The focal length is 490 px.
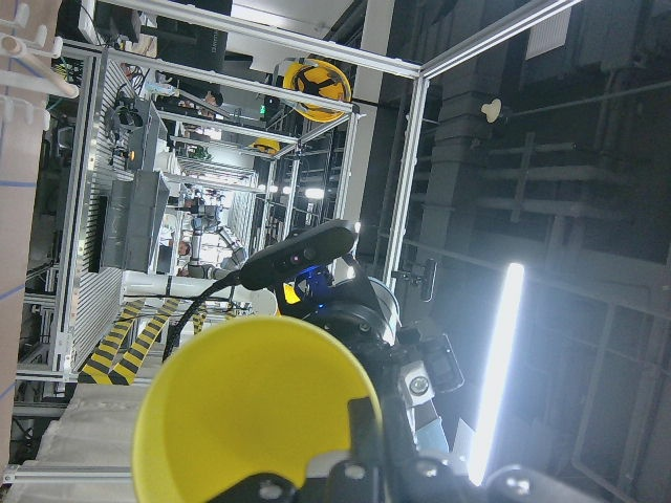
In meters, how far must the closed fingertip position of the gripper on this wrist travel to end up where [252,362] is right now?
0.06

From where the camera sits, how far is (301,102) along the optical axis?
179.2 cm

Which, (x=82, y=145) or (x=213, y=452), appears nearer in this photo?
(x=213, y=452)

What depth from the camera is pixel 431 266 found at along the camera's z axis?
1.35 metres

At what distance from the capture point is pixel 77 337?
1811 millimetres

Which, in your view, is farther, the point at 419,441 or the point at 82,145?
the point at 82,145

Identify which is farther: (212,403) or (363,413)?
(212,403)

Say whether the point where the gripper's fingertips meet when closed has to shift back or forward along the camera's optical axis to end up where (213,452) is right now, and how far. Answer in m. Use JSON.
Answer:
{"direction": "forward", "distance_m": 0.035}

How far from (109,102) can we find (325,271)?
5.723 feet

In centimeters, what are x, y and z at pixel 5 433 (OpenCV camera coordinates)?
(-78.3, 42.4, 113.8)

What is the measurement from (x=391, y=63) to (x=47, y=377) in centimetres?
157.3

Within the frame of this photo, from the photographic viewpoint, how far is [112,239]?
1.94 meters

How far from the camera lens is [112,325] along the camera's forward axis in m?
2.57

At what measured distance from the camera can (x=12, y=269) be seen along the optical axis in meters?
1.05

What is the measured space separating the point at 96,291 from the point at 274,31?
4.711 ft

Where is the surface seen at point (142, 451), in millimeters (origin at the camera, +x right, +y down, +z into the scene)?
(-68, 68, 167)

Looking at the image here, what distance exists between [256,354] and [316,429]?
4.2 centimetres

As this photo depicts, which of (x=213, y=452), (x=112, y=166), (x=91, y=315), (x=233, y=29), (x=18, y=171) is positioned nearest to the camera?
(x=213, y=452)

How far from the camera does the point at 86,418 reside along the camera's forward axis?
2.75m

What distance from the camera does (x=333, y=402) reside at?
204 millimetres

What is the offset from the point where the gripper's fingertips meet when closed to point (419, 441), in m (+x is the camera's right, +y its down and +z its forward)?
(0.060, 0.111, 0.274)

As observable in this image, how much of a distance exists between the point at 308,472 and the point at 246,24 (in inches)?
51.26

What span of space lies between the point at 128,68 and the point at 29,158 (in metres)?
1.16

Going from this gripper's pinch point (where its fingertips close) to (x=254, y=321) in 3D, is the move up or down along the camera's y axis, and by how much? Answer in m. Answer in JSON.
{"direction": "up", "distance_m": 0.032}

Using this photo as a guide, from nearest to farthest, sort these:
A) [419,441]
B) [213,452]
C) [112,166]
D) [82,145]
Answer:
[213,452], [419,441], [82,145], [112,166]

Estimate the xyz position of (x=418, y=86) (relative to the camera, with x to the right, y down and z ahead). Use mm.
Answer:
(219, -454, 1321)

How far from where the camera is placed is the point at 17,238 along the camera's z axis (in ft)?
3.48
